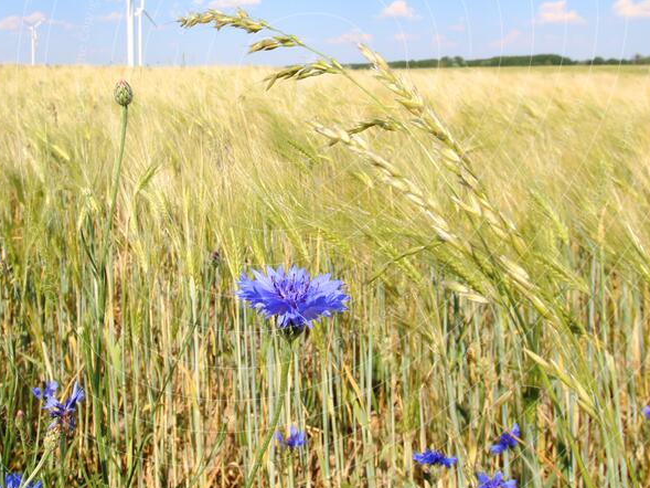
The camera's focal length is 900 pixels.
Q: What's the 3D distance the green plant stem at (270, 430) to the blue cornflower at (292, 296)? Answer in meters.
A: The distance is about 0.051 m.
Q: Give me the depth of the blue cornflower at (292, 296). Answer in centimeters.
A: The blue cornflower at (292, 296) sits about 36.0 cm away.
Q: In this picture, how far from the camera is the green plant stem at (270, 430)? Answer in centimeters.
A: Roughly 34.5 cm.
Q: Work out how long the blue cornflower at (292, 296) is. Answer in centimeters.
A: Somewhere around 4.4 cm.
